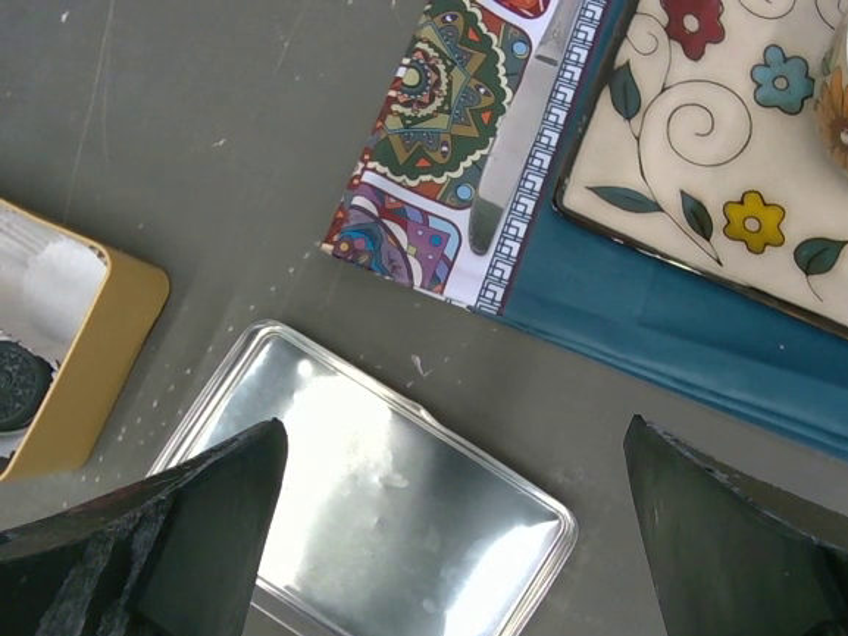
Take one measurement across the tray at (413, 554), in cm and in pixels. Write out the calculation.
Actual size ≈ 19.9 cm
Edge pixels: (190, 412), (522, 625)
Size in pixels = √((522 − 190)² + (625 − 412)²) = 394 px
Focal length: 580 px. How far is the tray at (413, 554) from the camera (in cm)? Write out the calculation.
Distance = focal length × actual size ÷ size in pixels = 580 × 19.9 ÷ 394 = 29.3 cm
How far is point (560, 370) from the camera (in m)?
0.298
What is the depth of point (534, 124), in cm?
30.6
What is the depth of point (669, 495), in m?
0.120
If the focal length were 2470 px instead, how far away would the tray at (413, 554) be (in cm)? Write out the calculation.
Distance = focal length × actual size ÷ size in pixels = 2470 × 19.9 ÷ 394 = 124.8 cm
